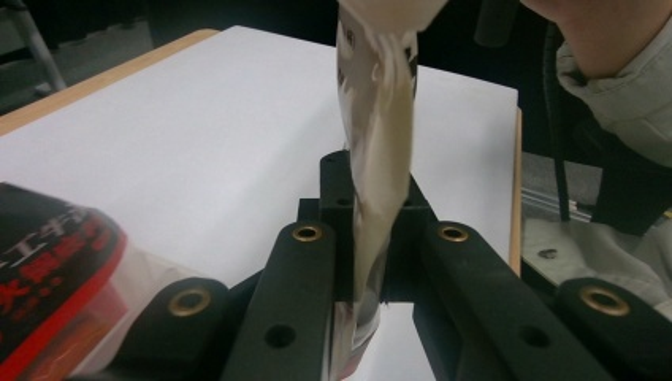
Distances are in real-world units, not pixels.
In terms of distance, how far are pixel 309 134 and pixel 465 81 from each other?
0.288 m

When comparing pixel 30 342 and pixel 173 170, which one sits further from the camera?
pixel 173 170

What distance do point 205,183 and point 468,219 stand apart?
0.250 m

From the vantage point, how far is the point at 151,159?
34.5cm

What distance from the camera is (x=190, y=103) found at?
427 millimetres

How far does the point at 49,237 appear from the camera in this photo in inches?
5.00

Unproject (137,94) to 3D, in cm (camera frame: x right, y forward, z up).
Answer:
(-25.2, 43.5, 12.2)

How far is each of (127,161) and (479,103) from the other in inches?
17.53

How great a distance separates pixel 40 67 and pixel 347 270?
1.975 m

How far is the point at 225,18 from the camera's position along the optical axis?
1175 mm

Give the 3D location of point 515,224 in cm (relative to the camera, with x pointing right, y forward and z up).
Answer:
(17.0, 32.0, -3.3)

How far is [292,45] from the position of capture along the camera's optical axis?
590 millimetres

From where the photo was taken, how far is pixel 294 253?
7.2 cm

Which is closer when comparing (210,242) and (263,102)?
(210,242)

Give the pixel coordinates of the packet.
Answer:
(379, 143)

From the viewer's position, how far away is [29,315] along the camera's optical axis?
4.97 inches

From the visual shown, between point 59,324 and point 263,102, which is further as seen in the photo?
point 263,102

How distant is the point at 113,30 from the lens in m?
2.163
